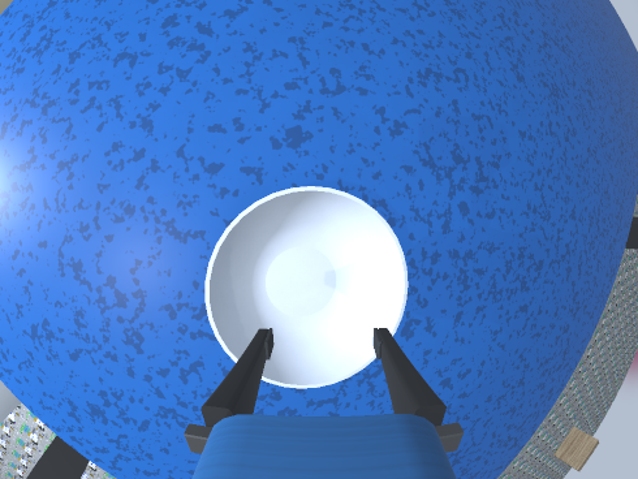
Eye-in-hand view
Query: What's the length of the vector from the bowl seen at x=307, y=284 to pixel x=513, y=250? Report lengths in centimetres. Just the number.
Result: 26.1
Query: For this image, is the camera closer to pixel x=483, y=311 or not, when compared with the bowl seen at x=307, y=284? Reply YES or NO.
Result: NO
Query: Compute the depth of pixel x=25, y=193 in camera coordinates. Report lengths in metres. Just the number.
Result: 0.188
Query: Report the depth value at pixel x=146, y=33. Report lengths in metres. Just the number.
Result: 0.208
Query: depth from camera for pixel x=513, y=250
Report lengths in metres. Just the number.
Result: 0.323
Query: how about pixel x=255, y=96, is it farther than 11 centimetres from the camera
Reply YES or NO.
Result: YES
